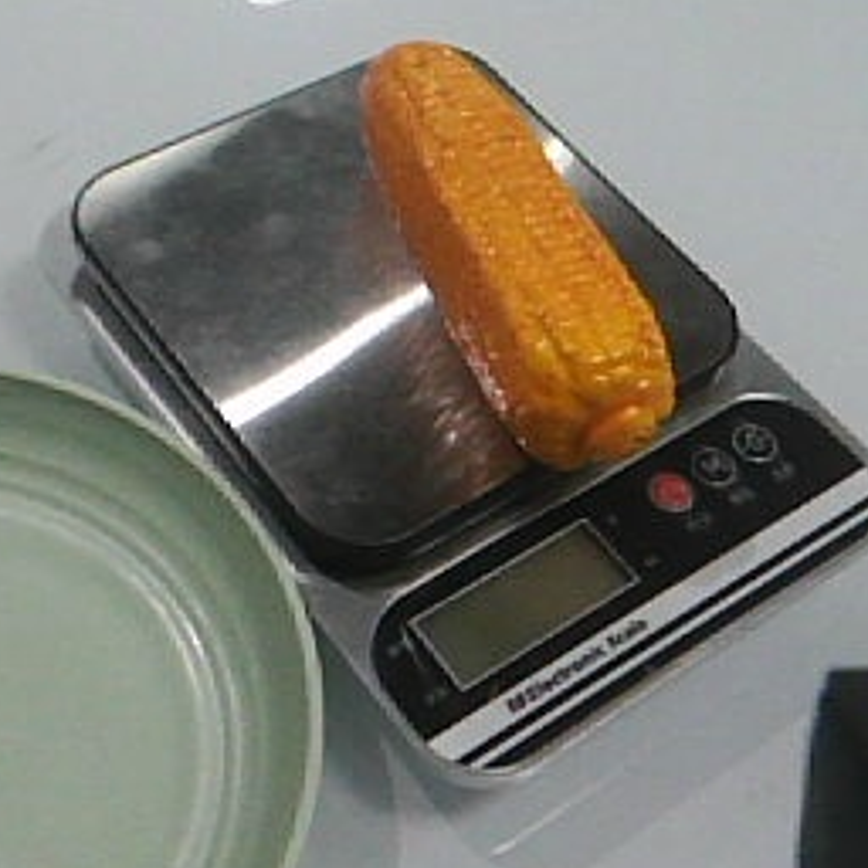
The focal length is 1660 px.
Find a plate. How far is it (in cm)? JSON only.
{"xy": [103, 612], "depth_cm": 40.1}
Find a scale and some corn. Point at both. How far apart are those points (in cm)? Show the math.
Scale: pixel (503, 595), depth: about 39.3 cm
Corn: pixel (550, 317), depth: about 37.8 cm
Difference in the image plane: about 6.6 cm
Depth difference = 39.3 - 37.8 = 1.5 cm
Total distance = sqrt(difference in the image plane^2 + depth difference^2) = sqrt(6.6^2 + 1.5^2) = 6.8 cm
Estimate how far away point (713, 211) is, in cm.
51.4
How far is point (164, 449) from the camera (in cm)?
40.4
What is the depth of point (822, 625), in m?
0.42
